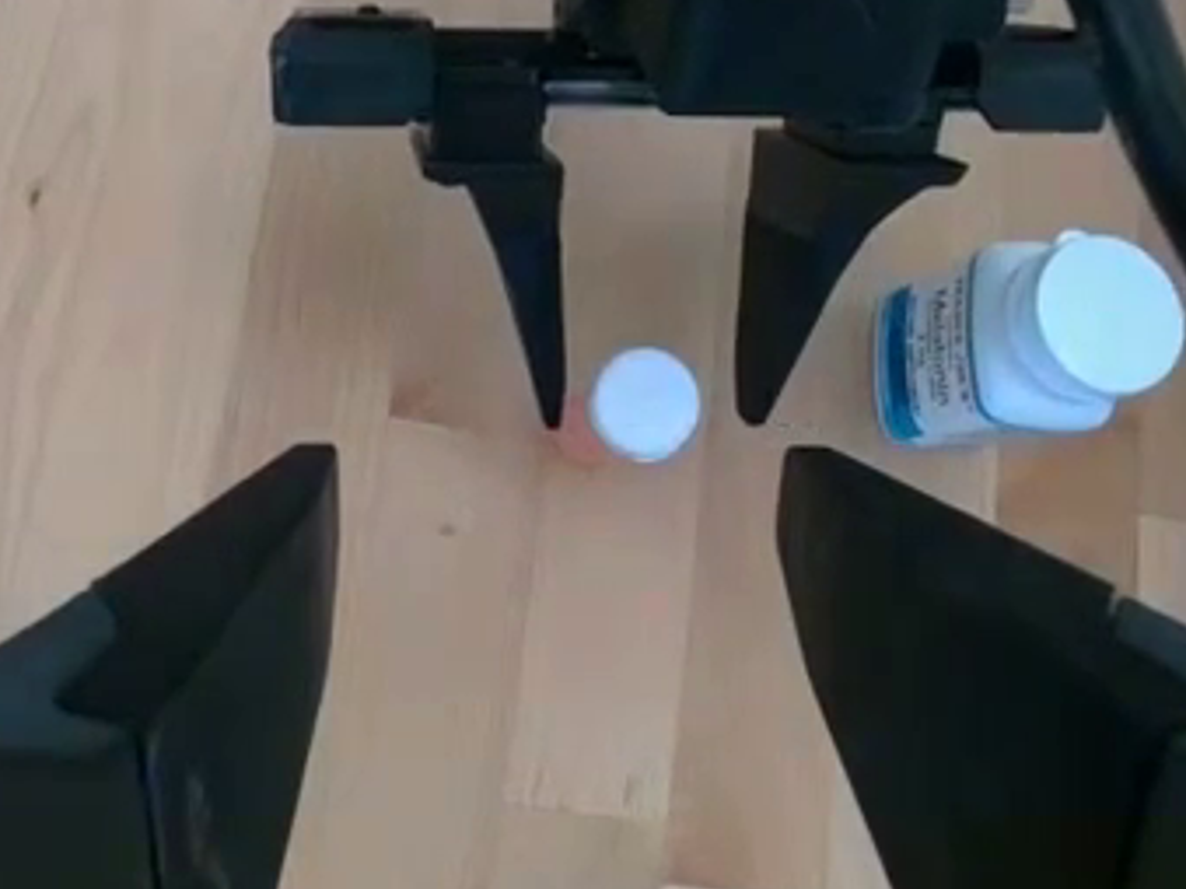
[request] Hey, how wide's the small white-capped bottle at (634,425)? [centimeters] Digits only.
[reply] 3.1
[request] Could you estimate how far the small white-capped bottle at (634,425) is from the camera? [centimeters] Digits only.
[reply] 27.3
